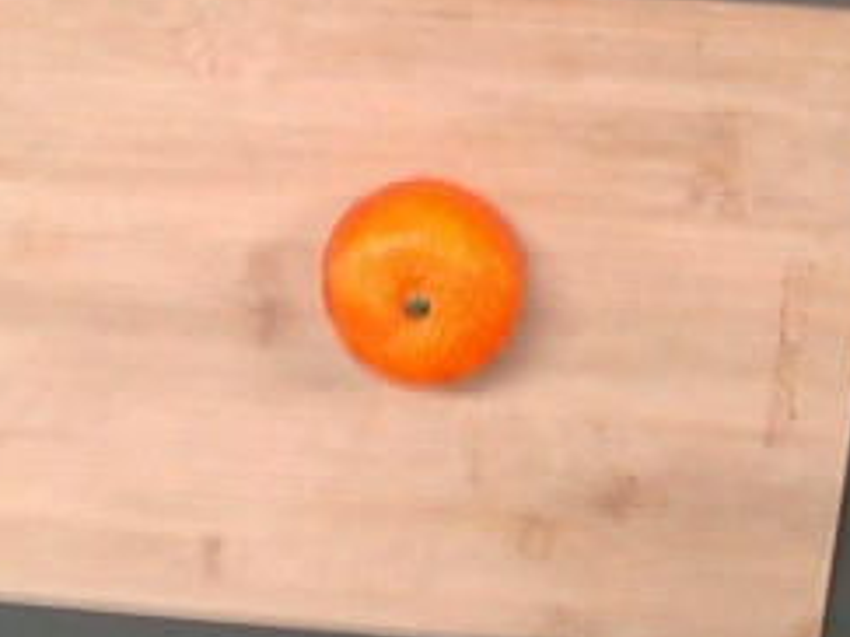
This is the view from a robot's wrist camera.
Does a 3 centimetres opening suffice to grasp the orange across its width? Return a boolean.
false

